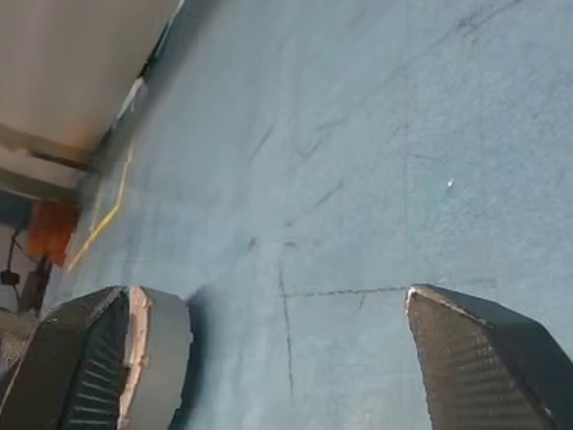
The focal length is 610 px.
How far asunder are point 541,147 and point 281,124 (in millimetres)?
179

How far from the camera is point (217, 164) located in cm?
42.5

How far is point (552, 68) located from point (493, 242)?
0.166 feet

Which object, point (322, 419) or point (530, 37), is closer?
point (530, 37)

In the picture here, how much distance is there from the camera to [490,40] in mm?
209

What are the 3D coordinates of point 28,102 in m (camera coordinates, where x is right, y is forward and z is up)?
(-0.411, 0.933, 0.181)

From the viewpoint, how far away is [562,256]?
0.520 ft

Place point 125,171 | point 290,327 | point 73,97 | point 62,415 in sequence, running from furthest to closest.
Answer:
point 73,97 → point 125,171 → point 290,327 → point 62,415

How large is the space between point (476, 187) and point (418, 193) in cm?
2.6

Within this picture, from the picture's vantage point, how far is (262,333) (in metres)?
0.285

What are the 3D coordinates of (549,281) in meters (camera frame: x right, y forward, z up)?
(0.064, 0.160, -0.017)

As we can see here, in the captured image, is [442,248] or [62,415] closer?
[62,415]

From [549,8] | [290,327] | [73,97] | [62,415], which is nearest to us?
[62,415]

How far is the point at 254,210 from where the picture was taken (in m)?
0.336

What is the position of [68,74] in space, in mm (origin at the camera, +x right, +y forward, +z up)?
(-330, 896, 213)

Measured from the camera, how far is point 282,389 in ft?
0.832

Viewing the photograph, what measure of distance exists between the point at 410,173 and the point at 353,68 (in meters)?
0.080

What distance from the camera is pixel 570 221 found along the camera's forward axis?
0.160m

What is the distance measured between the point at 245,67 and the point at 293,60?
89 mm

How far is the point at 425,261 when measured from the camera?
0.664 feet

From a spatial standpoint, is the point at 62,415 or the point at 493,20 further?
the point at 493,20

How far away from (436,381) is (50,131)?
3.241ft

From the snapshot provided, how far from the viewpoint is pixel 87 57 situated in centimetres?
87.6
